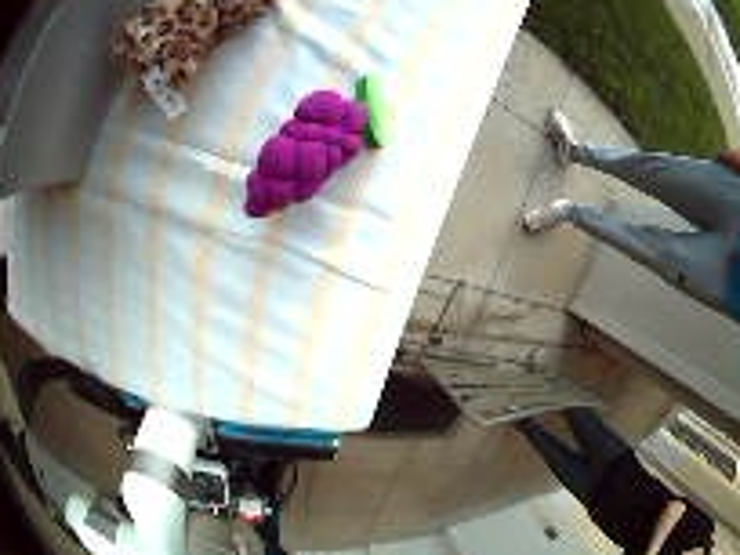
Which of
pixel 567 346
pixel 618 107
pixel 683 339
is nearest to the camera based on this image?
pixel 683 339

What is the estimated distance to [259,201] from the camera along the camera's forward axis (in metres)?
0.21

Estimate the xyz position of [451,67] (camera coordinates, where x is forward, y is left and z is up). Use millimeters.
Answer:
(230, -72, 223)

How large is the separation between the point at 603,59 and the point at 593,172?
2.193ft

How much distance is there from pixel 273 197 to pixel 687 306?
5.242ft

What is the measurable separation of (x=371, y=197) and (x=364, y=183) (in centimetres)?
1.6

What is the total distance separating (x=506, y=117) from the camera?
941 mm

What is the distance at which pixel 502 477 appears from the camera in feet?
6.79

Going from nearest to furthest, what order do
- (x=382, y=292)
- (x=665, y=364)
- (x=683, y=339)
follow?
(x=382, y=292) < (x=683, y=339) < (x=665, y=364)

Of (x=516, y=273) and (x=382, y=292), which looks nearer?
(x=382, y=292)

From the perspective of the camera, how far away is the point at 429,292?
3.910 ft

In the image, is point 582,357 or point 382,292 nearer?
point 382,292

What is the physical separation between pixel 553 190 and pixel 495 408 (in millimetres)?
1187

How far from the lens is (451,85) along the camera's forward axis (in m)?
0.24

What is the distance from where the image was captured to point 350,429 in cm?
38.7

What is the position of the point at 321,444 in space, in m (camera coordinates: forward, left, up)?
(0.485, 0.107, -0.311)

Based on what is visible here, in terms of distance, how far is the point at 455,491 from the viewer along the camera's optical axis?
196.9 centimetres

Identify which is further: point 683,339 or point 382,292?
point 683,339

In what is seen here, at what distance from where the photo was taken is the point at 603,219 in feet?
2.45

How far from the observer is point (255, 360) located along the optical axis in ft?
1.05

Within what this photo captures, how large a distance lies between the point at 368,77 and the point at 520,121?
3.581 ft

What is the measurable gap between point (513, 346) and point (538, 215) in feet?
2.59

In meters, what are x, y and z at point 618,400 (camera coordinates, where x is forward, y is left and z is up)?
(2.091, -2.661, -1.520)
